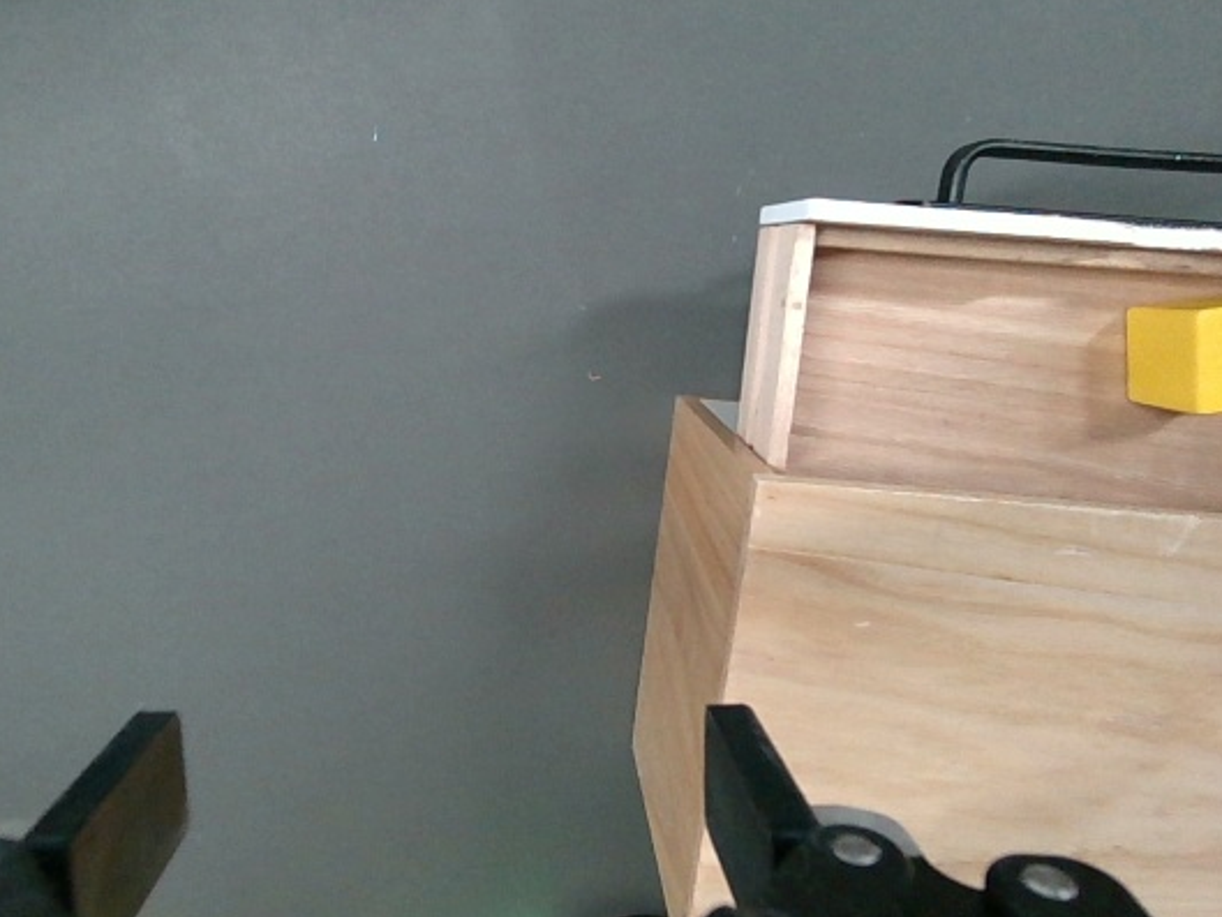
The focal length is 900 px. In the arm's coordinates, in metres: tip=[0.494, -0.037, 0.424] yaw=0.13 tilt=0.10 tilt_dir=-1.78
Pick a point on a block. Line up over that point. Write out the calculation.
Block: pixel (1181, 343)
Spot straight below the gripper: (511, 397)
Gap right in the picture ≈ 0.324 m
Gap up in the picture ≈ 0.047 m
Picture right, in the arm's axes = (cos(yaw), sin(yaw)) = (cos(0.13), sin(0.13)) = (0.992, 0.130)
Picture up, in the arm's axes = (-sin(yaw), cos(yaw)) = (-0.130, 0.992)
Move = gap right × picture right + gap up × picture up = 0.324 × (0.992, 0.130) + 0.047 × (-0.130, 0.992) = (0.315, 0.089) m
New position = tip + move = (0.494, -0.037) + (0.315, 0.089) = (0.809, 0.052) m
Length of the move = √(0.315² + 0.089²) = 0.327 m
Lined up before the move (within 0.02 m)? 0.327 ≥ 0.02, so no
